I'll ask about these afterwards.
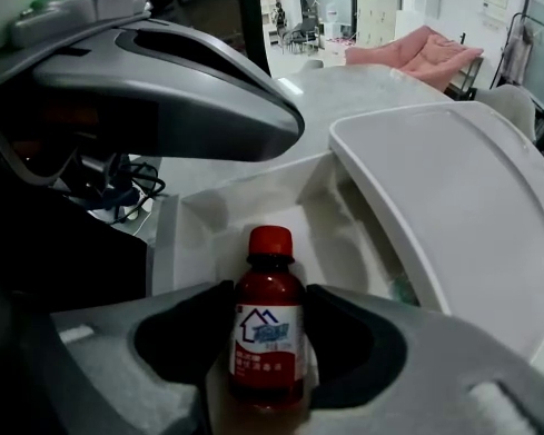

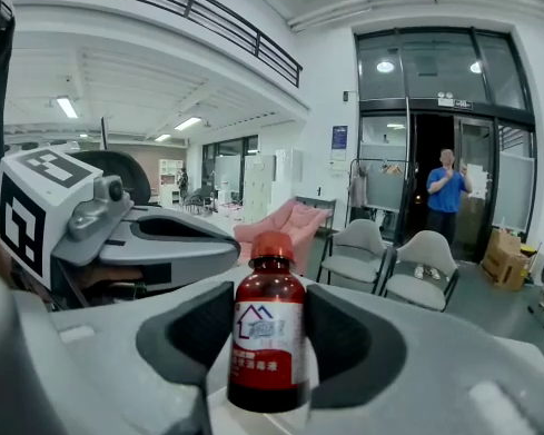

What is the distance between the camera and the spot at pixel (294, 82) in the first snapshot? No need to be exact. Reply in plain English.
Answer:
The spot at pixel (294, 82) in the first snapshot sits 333 millimetres from the camera.
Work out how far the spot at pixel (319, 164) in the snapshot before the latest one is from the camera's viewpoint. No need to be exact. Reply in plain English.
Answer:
The distance between the camera and the spot at pixel (319, 164) in the snapshot before the latest one comes out to 128 millimetres.
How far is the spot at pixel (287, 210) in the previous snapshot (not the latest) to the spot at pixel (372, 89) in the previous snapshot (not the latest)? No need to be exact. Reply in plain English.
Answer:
Measured in 3D, the distance from the spot at pixel (287, 210) in the previous snapshot (not the latest) to the spot at pixel (372, 89) in the previous snapshot (not the latest) is 351 millimetres.
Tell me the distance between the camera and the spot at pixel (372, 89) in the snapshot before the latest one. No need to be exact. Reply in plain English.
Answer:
The spot at pixel (372, 89) in the snapshot before the latest one is at a depth of 269 millimetres.
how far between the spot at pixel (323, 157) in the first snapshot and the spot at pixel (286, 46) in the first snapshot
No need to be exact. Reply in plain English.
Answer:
The spot at pixel (286, 46) in the first snapshot lies at a distance from the spot at pixel (323, 157) in the first snapshot of about 5995 millimetres.
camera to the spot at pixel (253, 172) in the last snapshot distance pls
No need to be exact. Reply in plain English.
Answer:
The image puts the spot at pixel (253, 172) in the last snapshot at a depth of 3785 millimetres.
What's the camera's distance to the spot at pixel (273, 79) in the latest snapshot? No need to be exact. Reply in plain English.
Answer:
The camera depth at the spot at pixel (273, 79) in the latest snapshot is 2066 millimetres.
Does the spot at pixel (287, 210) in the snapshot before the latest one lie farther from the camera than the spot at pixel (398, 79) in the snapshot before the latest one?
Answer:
nope
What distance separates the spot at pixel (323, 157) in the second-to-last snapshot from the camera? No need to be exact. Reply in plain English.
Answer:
In camera coordinates, the spot at pixel (323, 157) in the second-to-last snapshot has a depth of 123 millimetres.
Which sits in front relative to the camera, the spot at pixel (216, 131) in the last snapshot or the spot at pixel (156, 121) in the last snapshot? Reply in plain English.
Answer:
Between the spot at pixel (216, 131) in the last snapshot and the spot at pixel (156, 121) in the last snapshot, the one more in the foreground is the spot at pixel (156, 121) in the last snapshot.
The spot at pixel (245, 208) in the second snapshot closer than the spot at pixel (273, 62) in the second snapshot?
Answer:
nope
